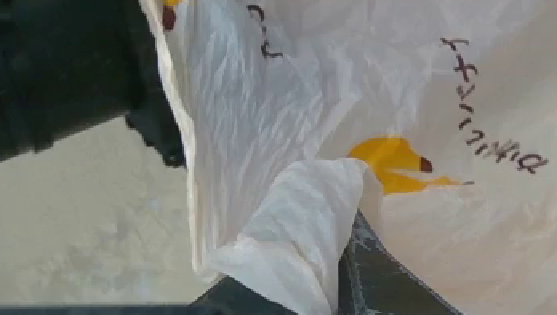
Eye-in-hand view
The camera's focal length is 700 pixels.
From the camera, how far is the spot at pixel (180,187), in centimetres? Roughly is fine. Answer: Roughly 52 centimetres.
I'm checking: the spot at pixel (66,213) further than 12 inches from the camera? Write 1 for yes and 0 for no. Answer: 1
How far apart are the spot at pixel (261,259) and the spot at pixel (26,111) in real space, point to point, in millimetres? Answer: Around 155 millimetres, point to point.
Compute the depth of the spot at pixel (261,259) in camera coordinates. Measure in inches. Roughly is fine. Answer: That's 4 inches.
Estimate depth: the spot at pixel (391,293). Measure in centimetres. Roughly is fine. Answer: Around 9 centimetres.
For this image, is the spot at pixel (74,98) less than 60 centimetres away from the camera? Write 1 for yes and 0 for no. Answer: 1
